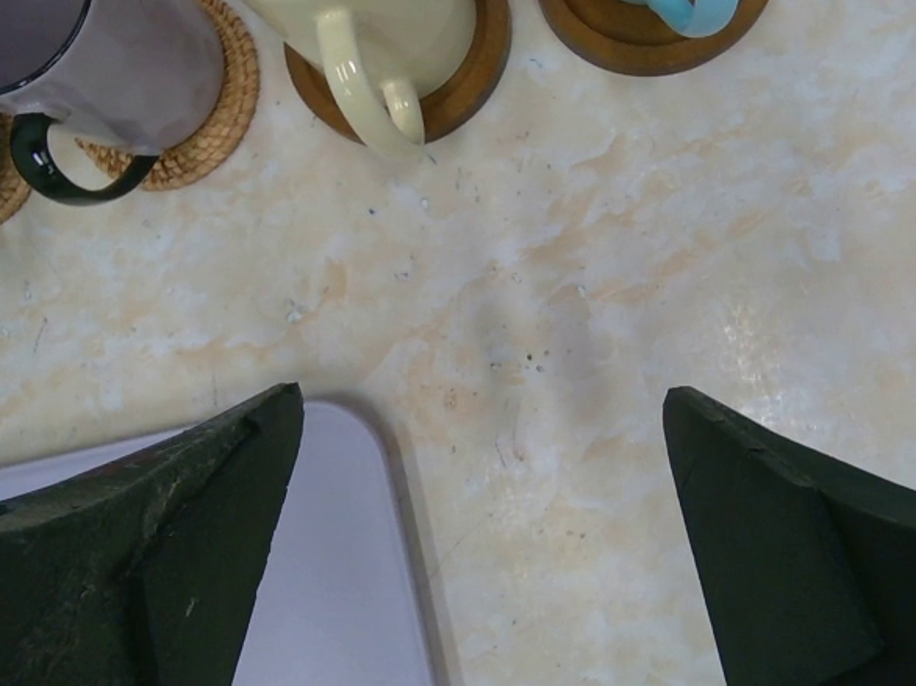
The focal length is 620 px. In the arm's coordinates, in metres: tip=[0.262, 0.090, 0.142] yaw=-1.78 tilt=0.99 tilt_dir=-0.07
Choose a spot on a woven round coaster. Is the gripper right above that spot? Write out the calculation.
Woven round coaster: pixel (183, 163)
Spot straight below the gripper: (542, 389)
Gap right in the picture ≈ -0.178 m
Gap up in the picture ≈ 0.110 m
Picture right, in the arm's axes = (cos(yaw), sin(yaw)) = (cos(-1.78), sin(-1.78)) = (-0.208, -0.978)
Picture up, in the arm's axes = (-sin(yaw), cos(yaw)) = (0.978, -0.208)
Move = gap right * picture right + gap up * picture up = -0.178 * (-0.208, -0.978) + 0.110 * (0.978, -0.208) = (0.145, 0.151) m
New position = tip + move = (0.262, 0.090) + (0.145, 0.151) = (0.407, 0.241) m
Length of the move = sqrt(0.145^2 + 0.151^2) = 0.209 m
Lined up (within 0.02 m)? 0.209 >= 0.02, so no
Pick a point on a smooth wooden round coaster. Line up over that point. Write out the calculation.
Smooth wooden round coaster: pixel (618, 36)
Spot straight below the gripper: (542, 389)
Gap right in the picture ≈ 0.036 m
Gap up in the picture ≈ 0.155 m
Picture right, in the arm's axes = (cos(yaw), sin(yaw)) = (cos(-1.78), sin(-1.78)) = (-0.208, -0.978)
Picture up, in the arm's axes = (-sin(yaw), cos(yaw)) = (0.978, -0.208)
Move = gap right * picture right + gap up * picture up = 0.036 * (-0.208, -0.978) + 0.155 * (0.978, -0.208) = (0.144, -0.067) m
New position = tip + move = (0.262, 0.090) + (0.144, -0.067) = (0.406, 0.023) m
Length of the move = sqrt(0.144^2 + (-0.067)^2) = 0.159 m
Lined up before moving (within 0.02 m)? 0.159 >= 0.02, so no
